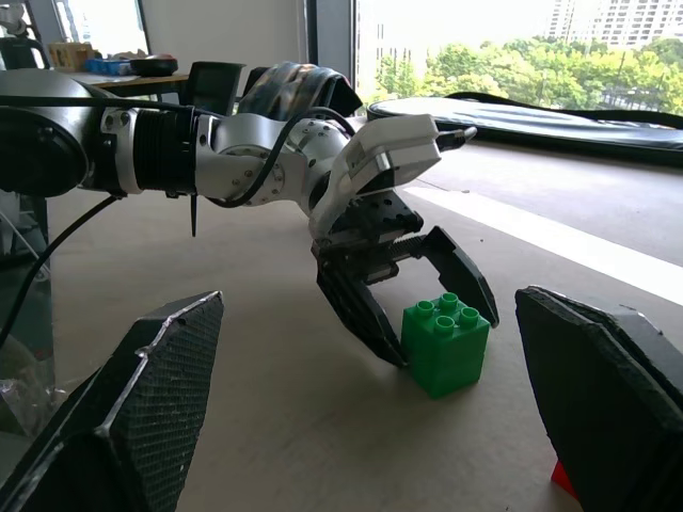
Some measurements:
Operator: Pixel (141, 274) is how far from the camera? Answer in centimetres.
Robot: 33.8 centimetres.
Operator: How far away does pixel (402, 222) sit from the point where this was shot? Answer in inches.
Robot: 9.7 inches.
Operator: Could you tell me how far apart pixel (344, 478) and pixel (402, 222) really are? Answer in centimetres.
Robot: 13.7 centimetres.
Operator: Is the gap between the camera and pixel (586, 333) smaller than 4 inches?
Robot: Yes.
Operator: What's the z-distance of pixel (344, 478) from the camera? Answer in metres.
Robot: 0.178 metres.
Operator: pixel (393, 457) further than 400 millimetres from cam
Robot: No.
